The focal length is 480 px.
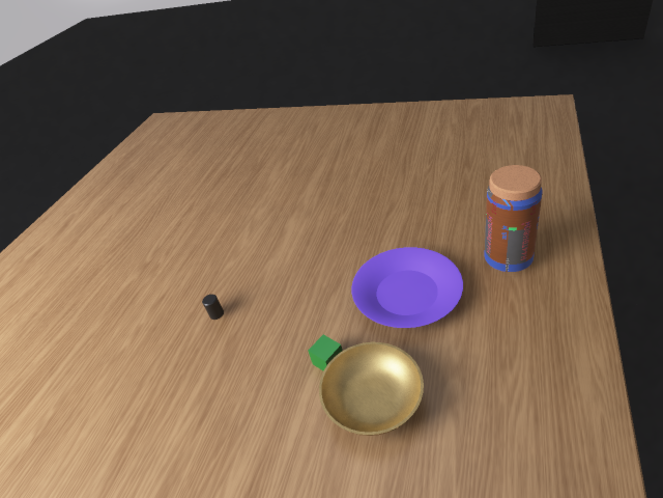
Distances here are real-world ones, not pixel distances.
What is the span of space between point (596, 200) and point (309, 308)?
145.7 centimetres

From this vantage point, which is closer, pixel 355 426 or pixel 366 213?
pixel 355 426

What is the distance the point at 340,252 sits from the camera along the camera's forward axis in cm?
75.9

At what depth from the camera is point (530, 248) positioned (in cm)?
63.7

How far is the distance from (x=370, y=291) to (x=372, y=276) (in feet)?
0.086

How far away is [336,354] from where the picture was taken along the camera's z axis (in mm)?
587

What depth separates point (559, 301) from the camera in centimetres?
61.4

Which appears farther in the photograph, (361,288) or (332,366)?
(361,288)

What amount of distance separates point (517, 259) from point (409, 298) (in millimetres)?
152

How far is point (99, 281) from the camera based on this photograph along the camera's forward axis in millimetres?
814

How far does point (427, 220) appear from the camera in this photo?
30.70 inches

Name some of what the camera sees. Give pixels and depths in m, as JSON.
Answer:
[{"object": "bowl", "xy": [371, 388], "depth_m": 0.564}, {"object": "plate", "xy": [407, 287], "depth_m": 0.672}, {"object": "block", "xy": [323, 352], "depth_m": 0.584}, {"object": "cylinder", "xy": [212, 306], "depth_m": 0.680}]

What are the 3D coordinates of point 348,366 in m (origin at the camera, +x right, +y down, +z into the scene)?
(0.021, 0.143, 0.581)

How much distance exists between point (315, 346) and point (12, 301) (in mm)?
567

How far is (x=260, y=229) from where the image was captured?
0.842 m

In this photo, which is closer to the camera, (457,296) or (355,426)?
(355,426)

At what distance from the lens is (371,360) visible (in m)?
0.584

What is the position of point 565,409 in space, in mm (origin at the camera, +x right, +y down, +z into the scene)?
(249, 170, 509)
